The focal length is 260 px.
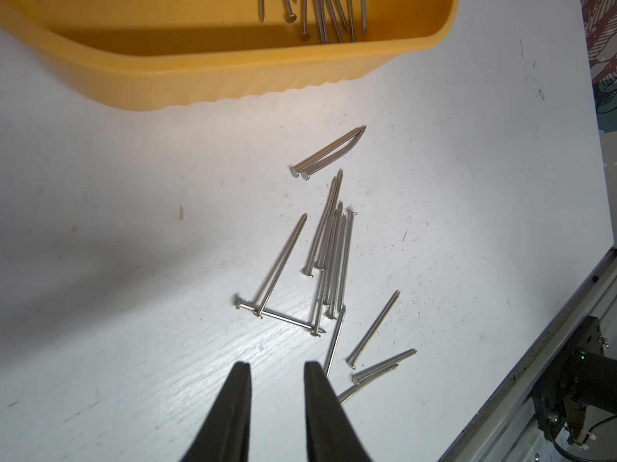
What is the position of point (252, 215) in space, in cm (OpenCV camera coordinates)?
(-3.7, -1.0, 16.8)

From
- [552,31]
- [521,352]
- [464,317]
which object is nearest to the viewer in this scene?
[464,317]

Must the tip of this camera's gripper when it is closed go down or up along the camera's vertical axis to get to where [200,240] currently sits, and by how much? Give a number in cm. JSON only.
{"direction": "up", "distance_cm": 4.4}

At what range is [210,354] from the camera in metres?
0.154

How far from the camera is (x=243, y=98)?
0.538 feet

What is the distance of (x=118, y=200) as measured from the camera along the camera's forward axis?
12.8 centimetres

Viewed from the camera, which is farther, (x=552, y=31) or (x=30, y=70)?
(x=552, y=31)

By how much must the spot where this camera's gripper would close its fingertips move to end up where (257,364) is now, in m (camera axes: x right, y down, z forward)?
(-0.024, 0.034, 0.074)

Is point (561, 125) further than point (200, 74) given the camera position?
Yes

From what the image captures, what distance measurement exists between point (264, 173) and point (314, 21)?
4.54 inches

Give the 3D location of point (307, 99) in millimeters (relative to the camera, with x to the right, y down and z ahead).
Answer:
(-2, -91, 190)

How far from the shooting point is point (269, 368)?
0.573 ft

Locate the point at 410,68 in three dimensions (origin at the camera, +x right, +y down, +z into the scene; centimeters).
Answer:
(9.3, -14.1, 24.9)

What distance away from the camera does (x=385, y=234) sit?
0.759 ft

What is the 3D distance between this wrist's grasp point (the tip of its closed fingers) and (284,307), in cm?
8.5

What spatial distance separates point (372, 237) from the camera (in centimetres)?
22.4

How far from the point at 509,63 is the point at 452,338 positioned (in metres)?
0.316

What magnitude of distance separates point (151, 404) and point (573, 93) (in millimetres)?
645

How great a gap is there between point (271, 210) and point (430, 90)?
0.664 ft

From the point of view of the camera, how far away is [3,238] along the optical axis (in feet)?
0.343

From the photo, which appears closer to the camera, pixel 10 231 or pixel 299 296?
pixel 10 231

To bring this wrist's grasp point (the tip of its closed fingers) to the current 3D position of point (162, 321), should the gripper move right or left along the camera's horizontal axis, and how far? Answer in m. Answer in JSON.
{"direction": "left", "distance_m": 0.073}

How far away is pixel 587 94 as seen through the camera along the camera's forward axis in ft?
1.534

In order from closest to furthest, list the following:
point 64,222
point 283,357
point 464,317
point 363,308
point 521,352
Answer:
point 64,222 → point 283,357 → point 363,308 → point 464,317 → point 521,352

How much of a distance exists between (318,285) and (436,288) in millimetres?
137

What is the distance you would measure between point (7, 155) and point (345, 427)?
0.562ft

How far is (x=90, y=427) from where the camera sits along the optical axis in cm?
12.3
